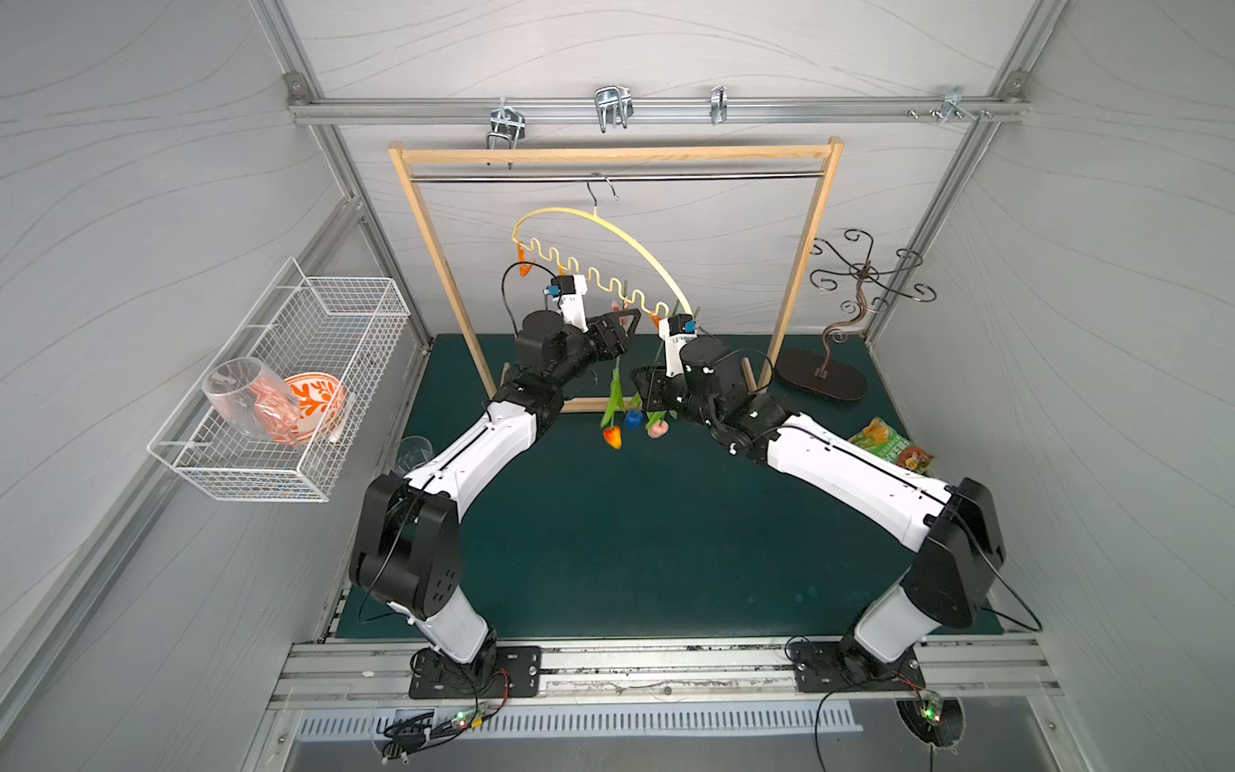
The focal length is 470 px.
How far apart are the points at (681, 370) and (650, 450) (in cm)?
44.3
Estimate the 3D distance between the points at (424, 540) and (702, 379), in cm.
35.7
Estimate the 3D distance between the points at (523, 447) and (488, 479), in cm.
7.3
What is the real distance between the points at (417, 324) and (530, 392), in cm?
70.7
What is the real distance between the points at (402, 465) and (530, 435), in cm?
47.7
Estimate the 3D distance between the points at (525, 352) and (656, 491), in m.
0.461
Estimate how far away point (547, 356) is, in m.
0.620
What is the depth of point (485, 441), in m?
0.552
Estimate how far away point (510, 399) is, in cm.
63.8
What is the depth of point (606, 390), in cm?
89.9
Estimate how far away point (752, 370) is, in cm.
114.5
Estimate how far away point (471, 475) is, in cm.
51.0
